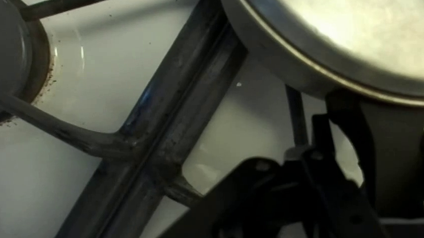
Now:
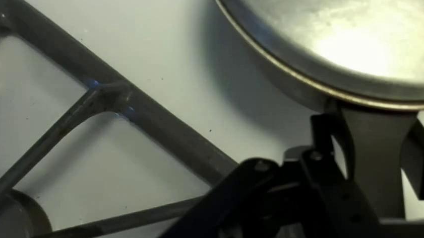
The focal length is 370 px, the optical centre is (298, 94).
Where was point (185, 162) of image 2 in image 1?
out of view
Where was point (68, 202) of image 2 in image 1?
out of view
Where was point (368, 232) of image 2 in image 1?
on the gripper
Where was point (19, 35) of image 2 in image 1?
out of view
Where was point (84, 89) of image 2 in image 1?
out of view
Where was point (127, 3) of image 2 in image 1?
out of view
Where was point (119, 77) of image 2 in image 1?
out of view
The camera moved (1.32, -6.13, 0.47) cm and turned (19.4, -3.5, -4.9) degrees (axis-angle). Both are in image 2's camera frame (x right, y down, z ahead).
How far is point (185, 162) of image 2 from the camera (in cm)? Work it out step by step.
In image 1: out of view, so can't triangulate
Depth ≈ 23.0 cm
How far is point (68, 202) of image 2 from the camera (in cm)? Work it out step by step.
In image 1: out of view, so can't triangulate
Depth ≈ 23.7 cm
